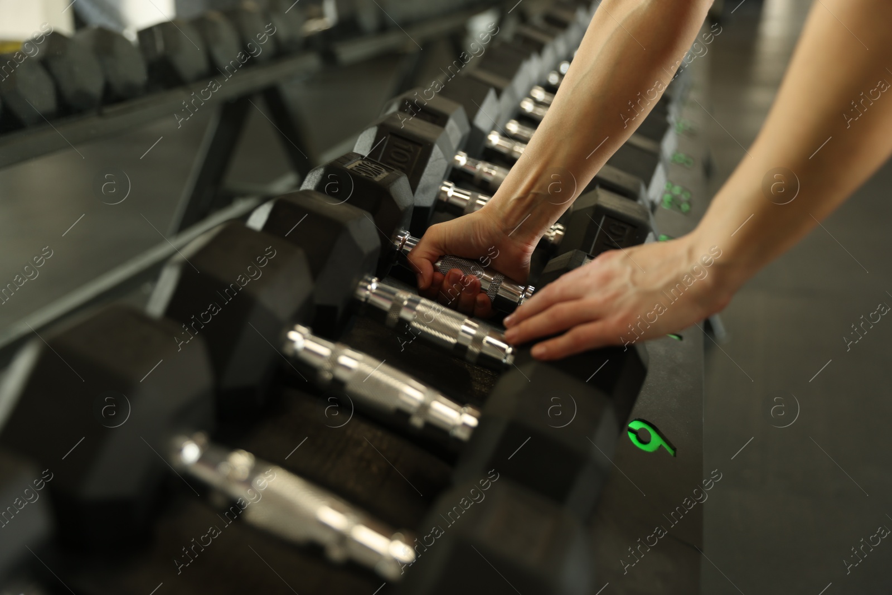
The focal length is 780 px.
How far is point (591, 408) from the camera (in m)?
0.388
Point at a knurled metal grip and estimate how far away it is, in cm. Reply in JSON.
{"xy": [294, 506], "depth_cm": 34.9}
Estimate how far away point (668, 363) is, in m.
0.520
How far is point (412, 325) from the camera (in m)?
0.458
